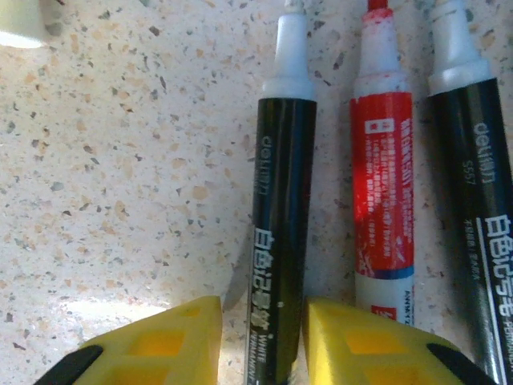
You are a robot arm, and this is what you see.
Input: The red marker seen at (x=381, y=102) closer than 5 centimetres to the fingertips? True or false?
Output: false
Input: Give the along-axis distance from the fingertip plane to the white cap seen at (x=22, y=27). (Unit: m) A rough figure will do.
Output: ~0.03 metres
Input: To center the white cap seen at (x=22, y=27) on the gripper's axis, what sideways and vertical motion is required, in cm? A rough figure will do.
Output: left 7 centimetres, then up 8 centimetres
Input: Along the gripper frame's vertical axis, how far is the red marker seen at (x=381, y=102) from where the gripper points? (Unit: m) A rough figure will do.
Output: up 0.06 metres
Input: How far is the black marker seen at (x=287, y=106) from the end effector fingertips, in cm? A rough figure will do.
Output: ~6 centimetres
